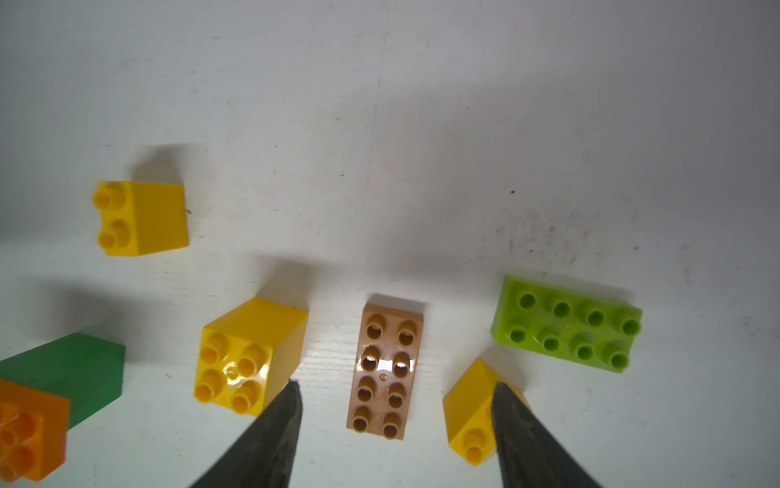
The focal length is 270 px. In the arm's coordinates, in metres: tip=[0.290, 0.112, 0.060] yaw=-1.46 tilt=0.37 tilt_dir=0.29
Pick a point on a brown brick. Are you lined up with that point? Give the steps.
Brown brick: at (385, 368)
Going straight down, the gripper lands at: (398, 340)
Gap right in the image ≈ -0.007 m
Gap up in the image ≈ -0.016 m
Image right, in the arm's axes = (cos(yaw), sin(yaw)) = (cos(-1.46), sin(-1.46)) = (0.111, -0.994)
Image up, in the arm's axes = (-sin(yaw), cos(yaw)) = (0.994, 0.111)
Move = gap right × image right + gap up × image up = -0.007 × (0.111, -0.994) + (-0.016) × (0.994, 0.111) = (-0.017, 0.005) m
New position = tip + move = (0.290, 0.112) + (-0.017, 0.005) = (0.273, 0.117) m
Distance to move = √((-0.017)² + 0.005²) = 0.018 m
Lined up (within 0.02 m)? 0.018 < 0.02, so yes
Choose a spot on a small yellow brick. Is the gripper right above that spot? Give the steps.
Small yellow brick: at (469, 409)
Going straight down, the gripper lands at: (398, 340)
Gap right in the image ≈ 0.034 m
Gap up in the image ≈ -0.027 m
Image right, in the arm's axes = (cos(yaw), sin(yaw)) = (cos(-1.46), sin(-1.46)) = (0.111, -0.994)
Image up, in the arm's axes = (-sin(yaw), cos(yaw)) = (0.994, 0.111)
Move = gap right × image right + gap up × image up = 0.034 × (0.111, -0.994) + (-0.027) × (0.994, 0.111) = (-0.023, -0.037) m
New position = tip + move = (0.290, 0.112) + (-0.023, -0.037) = (0.267, 0.075) m
Distance to move = √((-0.023)² + (-0.037)²) = 0.044 m
Lined up (within 0.02 m)? 0.044 ≥ 0.02, so no
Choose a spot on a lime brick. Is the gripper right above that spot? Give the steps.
Lime brick: at (568, 323)
Going straight down, the gripper lands at: (398, 340)
Gap right in the image ≈ 0.084 m
Gap up in the image ≈ 0.010 m
Image right, in the arm's axes = (cos(yaw), sin(yaw)) = (cos(-1.46), sin(-1.46)) = (0.111, -0.994)
Image up, in the arm's axes = (-sin(yaw), cos(yaw)) = (0.994, 0.111)
Move = gap right × image right + gap up × image up = 0.084 × (0.111, -0.994) + 0.010 × (0.994, 0.111) = (0.019, -0.082) m
New position = tip + move = (0.290, 0.112) + (0.019, -0.082) = (0.309, 0.030) m
Distance to move = √(0.019² + (-0.082)²) = 0.084 m
Lined up (within 0.02 m)? 0.084 ≥ 0.02, so no
